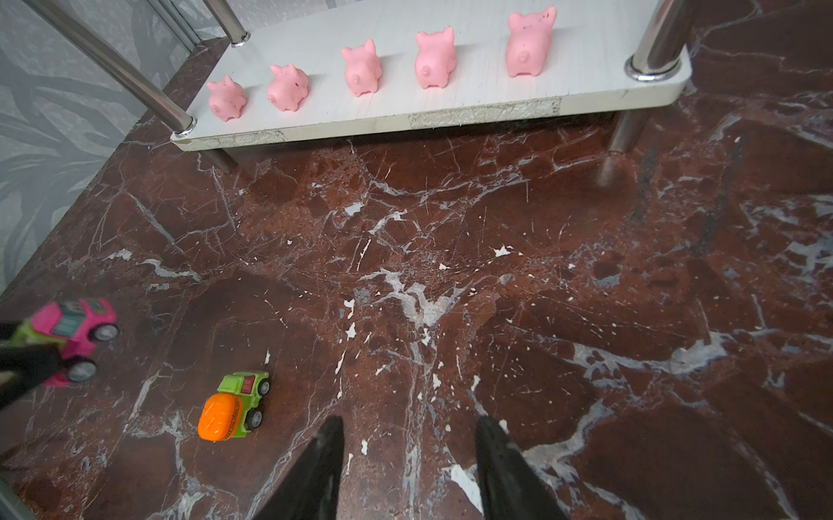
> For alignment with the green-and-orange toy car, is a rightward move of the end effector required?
No
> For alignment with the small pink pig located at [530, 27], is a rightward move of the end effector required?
Yes
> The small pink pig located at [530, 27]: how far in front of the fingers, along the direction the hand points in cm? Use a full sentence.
The approach-axis offset between the TCP and the small pink pig located at [530, 27] is 19.8 cm.
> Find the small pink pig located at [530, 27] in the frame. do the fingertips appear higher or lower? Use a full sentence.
The fingertips are lower in the frame.
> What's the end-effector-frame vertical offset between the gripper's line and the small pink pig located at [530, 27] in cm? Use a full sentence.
In the gripper's frame, the small pink pig located at [530, 27]'s up/down displacement from the approach line is 13.3 cm up.
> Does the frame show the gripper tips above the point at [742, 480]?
Yes.
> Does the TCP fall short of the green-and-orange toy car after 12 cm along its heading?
No
